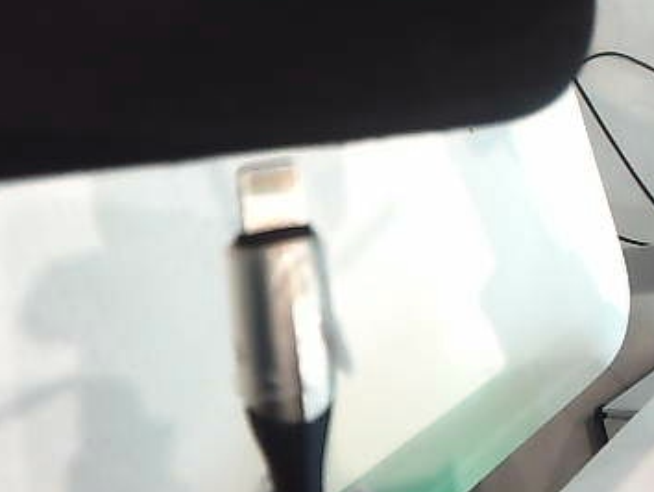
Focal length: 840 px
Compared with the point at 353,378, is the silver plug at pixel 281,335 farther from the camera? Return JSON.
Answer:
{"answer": false}
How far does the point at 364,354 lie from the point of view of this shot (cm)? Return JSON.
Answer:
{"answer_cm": 32.7}
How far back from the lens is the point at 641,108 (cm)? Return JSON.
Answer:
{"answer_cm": 160.6}
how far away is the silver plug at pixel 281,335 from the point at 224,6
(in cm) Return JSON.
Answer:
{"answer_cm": 3.5}
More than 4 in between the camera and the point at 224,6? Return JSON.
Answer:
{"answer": false}
